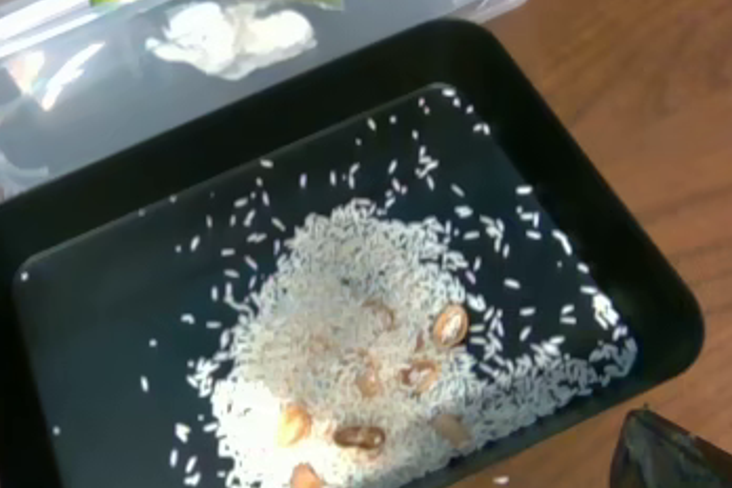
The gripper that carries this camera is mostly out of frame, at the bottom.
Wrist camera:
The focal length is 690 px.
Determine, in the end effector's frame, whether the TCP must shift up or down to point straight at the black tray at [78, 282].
Down.
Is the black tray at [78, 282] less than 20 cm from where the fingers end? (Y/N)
N.
